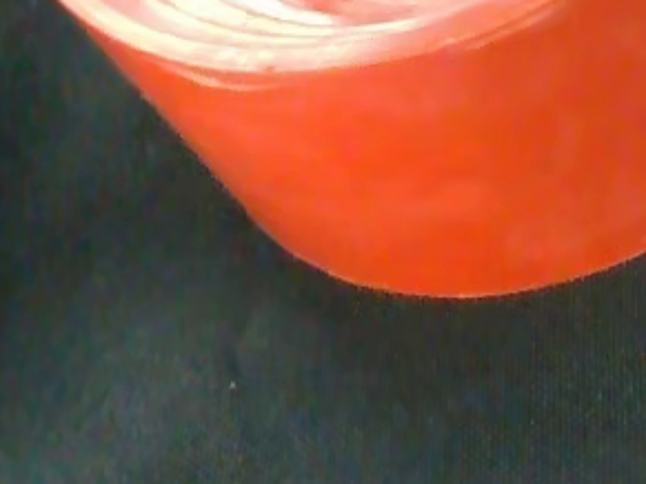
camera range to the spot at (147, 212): 191 millimeters
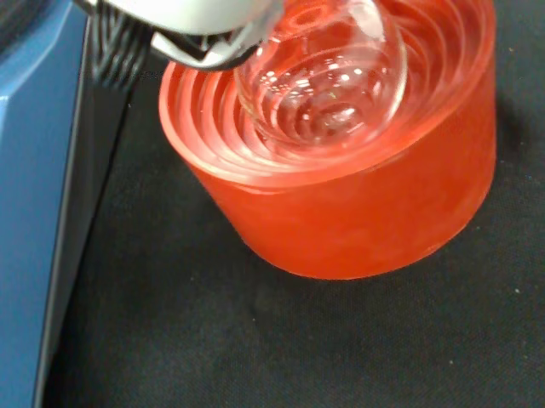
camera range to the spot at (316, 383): 140 millimeters
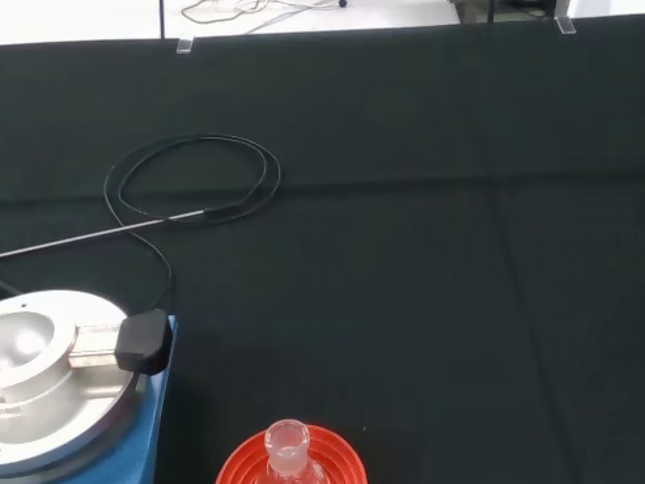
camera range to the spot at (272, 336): 654 millimeters
